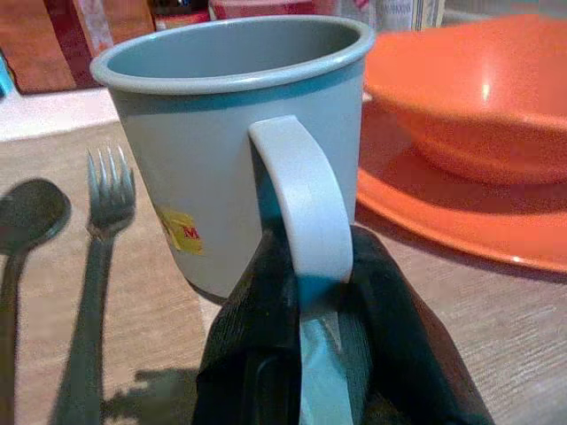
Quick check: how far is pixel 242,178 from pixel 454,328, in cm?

9.9

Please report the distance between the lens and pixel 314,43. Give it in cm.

14.6

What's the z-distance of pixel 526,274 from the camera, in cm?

15.3

